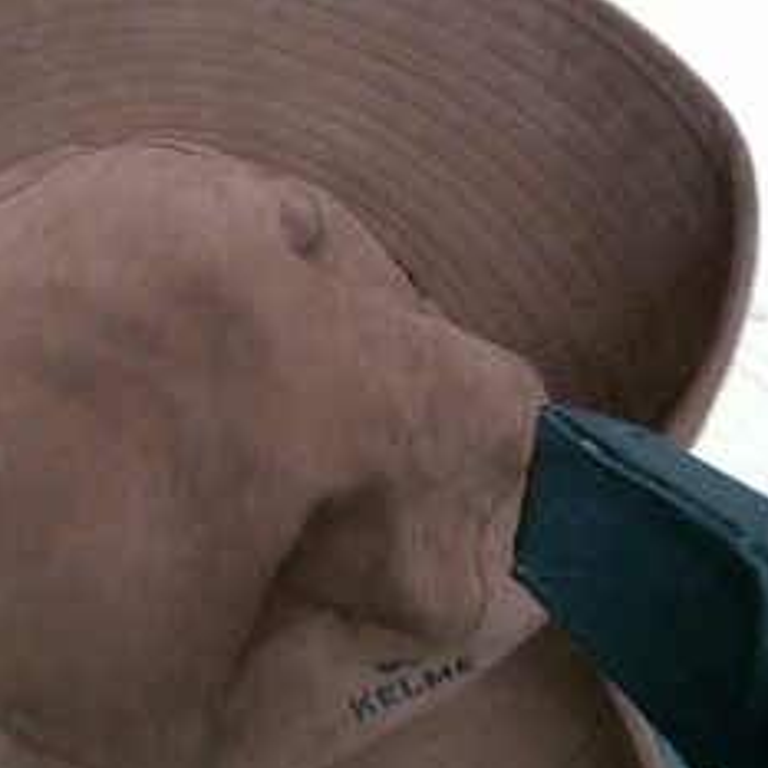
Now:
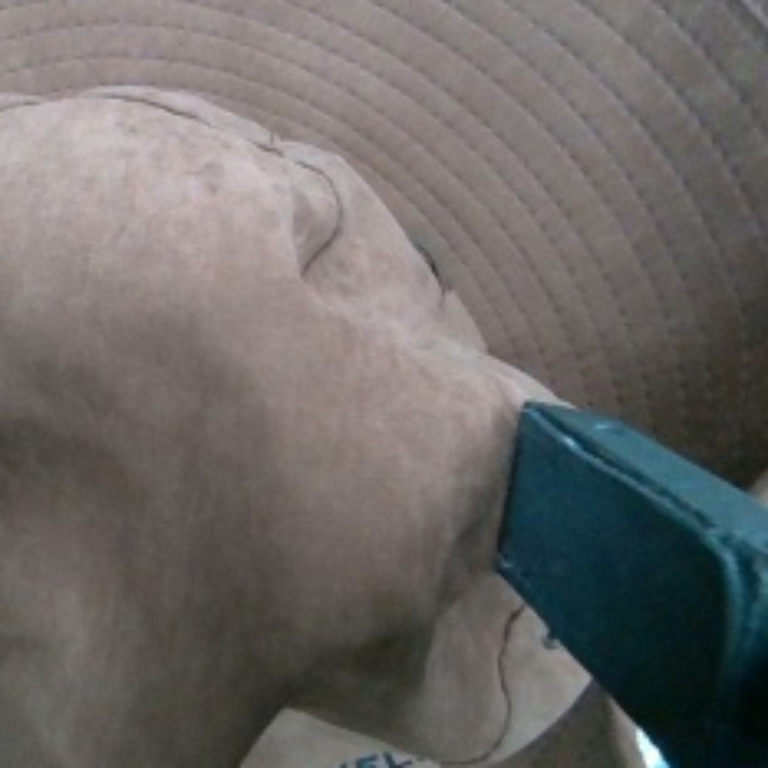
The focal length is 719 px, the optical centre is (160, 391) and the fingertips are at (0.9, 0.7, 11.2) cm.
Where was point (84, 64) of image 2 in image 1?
[115, 135]
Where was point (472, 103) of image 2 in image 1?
[431, 146]
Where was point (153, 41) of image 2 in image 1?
[169, 114]
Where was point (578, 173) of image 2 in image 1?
[522, 194]
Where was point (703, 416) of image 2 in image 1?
[646, 382]
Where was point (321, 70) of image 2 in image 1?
[305, 129]
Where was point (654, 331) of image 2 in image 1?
[600, 317]
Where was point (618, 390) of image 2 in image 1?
[578, 370]
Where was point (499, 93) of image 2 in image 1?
[451, 137]
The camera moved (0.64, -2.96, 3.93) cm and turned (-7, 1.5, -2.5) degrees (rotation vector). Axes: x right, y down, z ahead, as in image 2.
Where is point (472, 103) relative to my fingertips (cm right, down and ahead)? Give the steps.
Match in image 1: (431, 146)
Lens distortion: small
Corrected for the turn = (431, 146) rotated by (7, -1.5, 2.5) degrees = (435, 59)
Parallax in y = 59 - 103 = -44 px
Pixels from centre = 59 - 391 = -332 px
Depth = (focal length × move down - pixels from centre × move ahead) / parallax = (719 × (-2.96) - (-332) × 3.93) / (-44) = (-2128.24 - (-1304.76)) / (-44) = -823.48 / (-44) = 18.7 cm
Right of the camera = (x - centre x) × depth / focal length = (472 - 160) × 18.7 / 719 = 8.1 cm
Down from the camera = (y - centre y) × depth / focal length = (103 - 391) × 18.7 / 719 = -7.5 cm
From the fingertips = (right, down, depth) - fingertips = (8.1, -7.5, 18.7) - (0.9, 0.7, 11.2) = (7.2, -8.2, 7.5) cm
Would the fingertips close on that exact spot? no
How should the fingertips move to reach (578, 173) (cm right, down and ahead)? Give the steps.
Match in image 1: (522, 194)
Lens distortion: small
Corrected for the turn = (522, 194) rotated by (7, -1.5, 2.5) degrees = (523, 116)
Parallax in y = 116 - 173 = -57 px
Pixels from centre = 116 - 391 = -275 px
Depth = (focal length × move down - pixels from centre × move ahead) / parallax = (719 × (-2.96) - (-275) × 3.93) / (-57) = (-2128.24 - (-1080.75)) / (-57) = -1047.49 / (-57) = 18.4 cm
Right of the camera = (x - centre x) × depth / focal length = (578 - 160) × 18.4 / 719 = 10.7 cm
Down from the camera = (y - centre y) × depth / focal length = (173 - 391) × 18.4 / 719 = -5.6 cm
From the fingertips = (right, down, depth) - fingertips = (10.7, -5.6, 18.4) - (0.9, 0.7, 11.2) = (9.8, -6.3, 7.2) cm
Would the fingertips close on that exact spot? no
